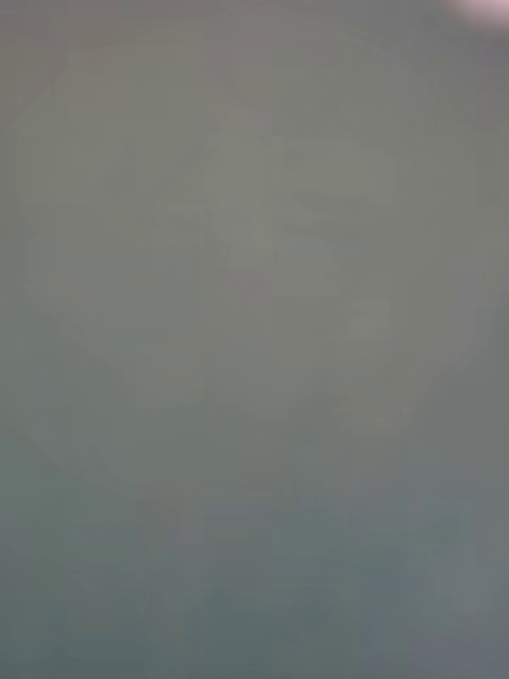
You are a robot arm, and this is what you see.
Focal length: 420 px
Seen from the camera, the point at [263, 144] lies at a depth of 93 mm.
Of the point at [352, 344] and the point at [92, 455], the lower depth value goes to the point at [352, 344].
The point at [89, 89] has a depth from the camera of 95 mm.
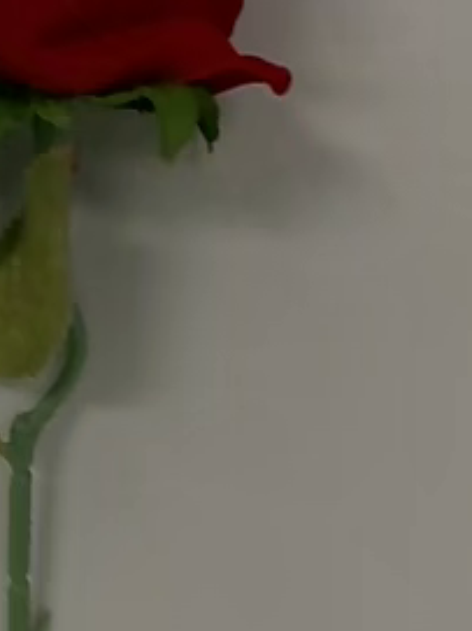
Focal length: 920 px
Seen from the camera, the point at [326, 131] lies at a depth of 207 mm.
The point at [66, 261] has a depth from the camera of 189 mm.
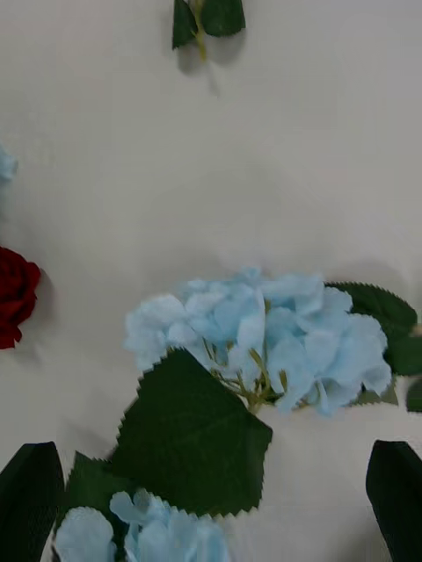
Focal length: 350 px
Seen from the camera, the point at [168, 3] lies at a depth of 266 mm.
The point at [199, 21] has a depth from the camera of 245 mm.
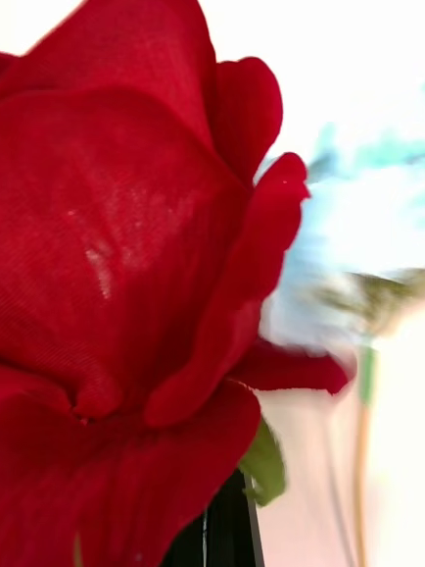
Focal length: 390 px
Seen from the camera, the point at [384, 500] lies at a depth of 203 mm.
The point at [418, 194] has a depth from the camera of 175 mm.
